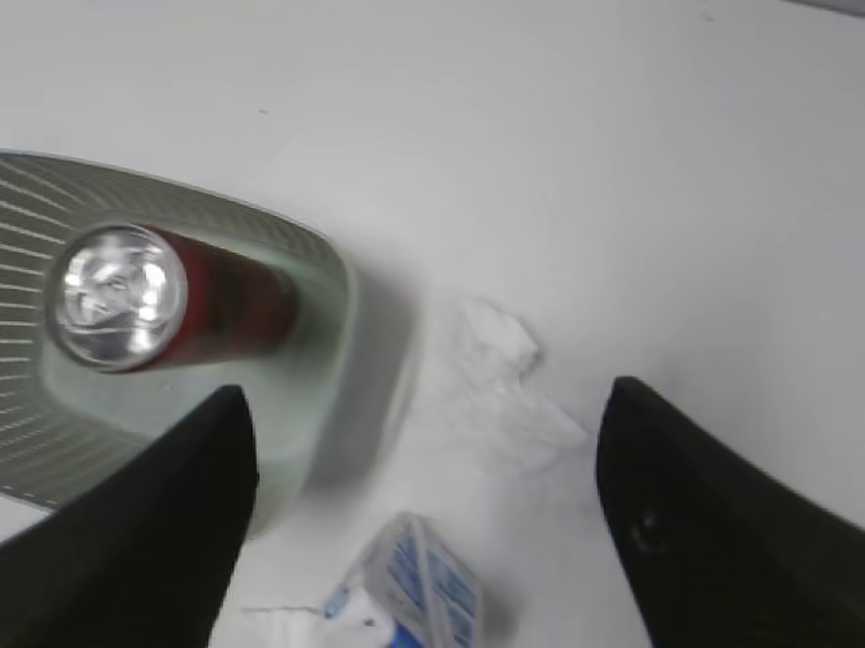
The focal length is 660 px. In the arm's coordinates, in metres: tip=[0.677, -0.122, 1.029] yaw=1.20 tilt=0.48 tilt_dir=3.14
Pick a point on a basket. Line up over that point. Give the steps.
Basket: at (333, 290)
Where the gripper would land: (503, 355)
Gap right in the picture ≈ -0.095 m
Gap up in the picture ≈ 0.036 m
Picture right, in the arm's axes = (cos(yaw), sin(yaw)) = (cos(1.20), sin(1.20)) = (0.362, 0.932)
Picture up, in the arm's axes = (-sin(yaw), cos(yaw)) = (-0.932, 0.362)
Move = gap right × picture right + gap up × picture up = -0.095 × (0.362, 0.932) + 0.036 × (-0.932, 0.362) = (-0.068, -0.076) m
Target = tip + move = (0.677, -0.122) + (-0.068, -0.076) = (0.609, -0.198) m
Distance to move = √((-0.068)² + (-0.076)²) = 0.102 m
Lined up to begin with (within 0.02 m)? 0.102 ≥ 0.02, so no
